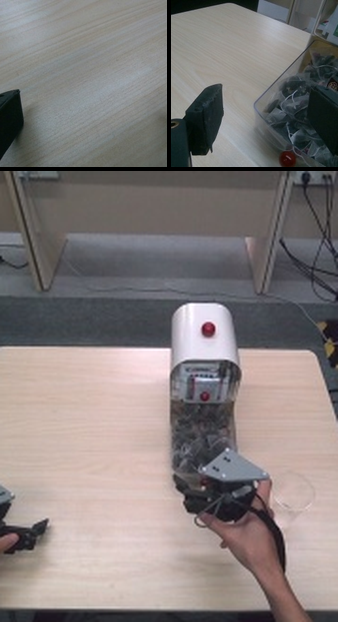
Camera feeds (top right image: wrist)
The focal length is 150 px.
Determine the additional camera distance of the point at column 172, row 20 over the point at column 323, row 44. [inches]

8.8

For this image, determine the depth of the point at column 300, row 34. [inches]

17.8

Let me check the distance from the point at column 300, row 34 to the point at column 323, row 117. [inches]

16.3

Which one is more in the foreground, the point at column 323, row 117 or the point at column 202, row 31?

point at column 323, row 117

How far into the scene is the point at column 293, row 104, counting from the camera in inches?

7.8

